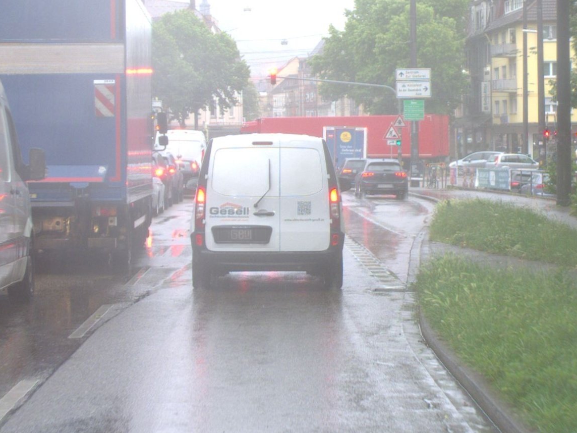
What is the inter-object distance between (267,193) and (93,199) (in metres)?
3.82

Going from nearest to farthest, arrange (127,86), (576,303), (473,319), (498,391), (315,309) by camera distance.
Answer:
(498,391) → (576,303) → (473,319) → (315,309) → (127,86)

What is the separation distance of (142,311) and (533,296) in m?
9.36

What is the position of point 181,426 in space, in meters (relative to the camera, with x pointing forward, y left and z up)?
(21.99, 1.36, -2.64)

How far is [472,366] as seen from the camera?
1206 cm

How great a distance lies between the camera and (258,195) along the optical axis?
19175 millimetres

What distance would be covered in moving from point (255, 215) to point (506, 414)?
9.24 m

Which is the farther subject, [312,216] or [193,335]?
[193,335]

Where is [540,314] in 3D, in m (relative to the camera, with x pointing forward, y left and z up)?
(12.52, -1.83, -0.70)

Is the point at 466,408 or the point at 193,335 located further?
the point at 193,335

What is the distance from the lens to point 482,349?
12.4 metres

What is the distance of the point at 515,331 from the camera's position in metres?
12.3

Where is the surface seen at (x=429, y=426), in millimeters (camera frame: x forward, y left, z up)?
(10017, -816, -1207)

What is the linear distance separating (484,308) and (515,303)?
77 centimetres

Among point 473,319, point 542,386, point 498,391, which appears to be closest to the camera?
point 542,386

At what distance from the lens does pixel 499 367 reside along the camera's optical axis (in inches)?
438

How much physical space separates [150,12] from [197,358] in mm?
5233

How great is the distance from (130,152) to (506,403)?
491 inches

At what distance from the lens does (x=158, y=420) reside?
22131 millimetres

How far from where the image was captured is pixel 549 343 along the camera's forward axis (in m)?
11.1

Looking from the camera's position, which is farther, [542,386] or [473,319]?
[473,319]

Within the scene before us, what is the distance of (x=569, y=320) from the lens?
38.7 ft

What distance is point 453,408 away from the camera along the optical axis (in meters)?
10.7
